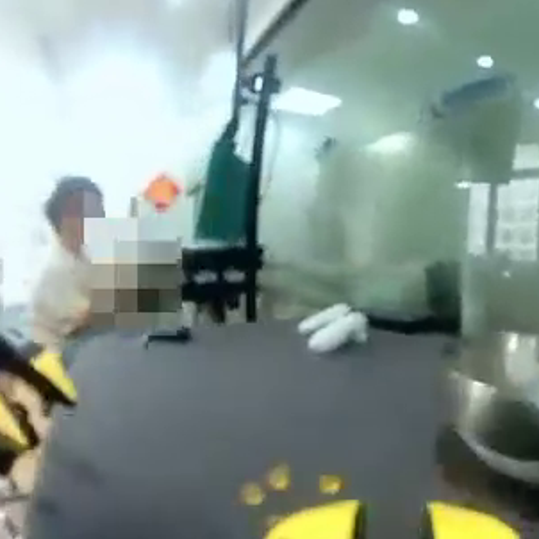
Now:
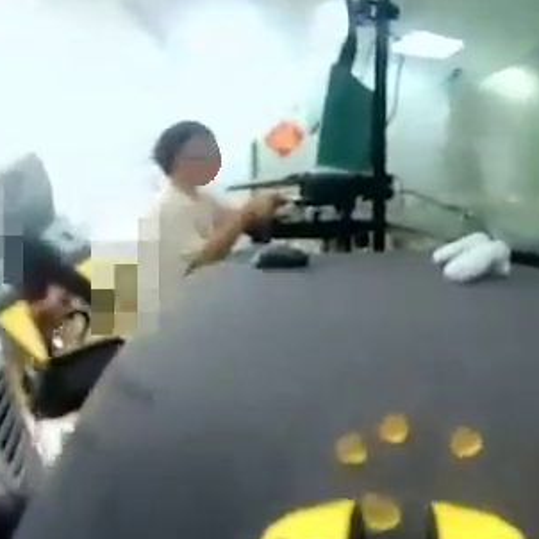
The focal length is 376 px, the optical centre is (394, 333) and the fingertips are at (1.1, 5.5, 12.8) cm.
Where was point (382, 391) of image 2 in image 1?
[267, 451]
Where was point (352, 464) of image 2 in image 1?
[253, 505]
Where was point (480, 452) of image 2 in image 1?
[340, 490]
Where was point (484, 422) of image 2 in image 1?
[343, 468]
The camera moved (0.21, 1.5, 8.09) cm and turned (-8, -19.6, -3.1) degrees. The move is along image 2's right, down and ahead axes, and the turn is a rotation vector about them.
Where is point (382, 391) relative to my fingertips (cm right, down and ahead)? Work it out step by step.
In image 1: (267, 451)
Lens distortion: too large to triangulate
Depth by eye ~ 23.3 cm
Right of the camera = (x - centre x) * depth / focal length = (382 - 394) * 23.3 / 376 = -0.7 cm
Down from the camera = (y - centre y) * depth / focal length = (391 - 333) * 23.3 / 376 = 3.6 cm
Offset = (right, down, depth) - fingertips = (-0.7, 3.6, 23.3) - (1.1, 5.5, 12.8) = (-1.8, -1.9, 10.5) cm
If I closed now, would that point be between the fingertips? no
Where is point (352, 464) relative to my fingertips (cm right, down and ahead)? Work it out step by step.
In image 1: (253, 505)
Lens distortion: too large to triangulate
Depth by eye ~ 16.7 cm
Right of the camera ~ -1.9 cm
Down from the camera ~ 6.1 cm
Offset = (right, down, depth) - fingertips = (-1.9, 6.1, 16.7) - (1.1, 5.5, 12.8) = (-3.0, 0.6, 3.9) cm
If I closed now, would that point be between the fingertips? no
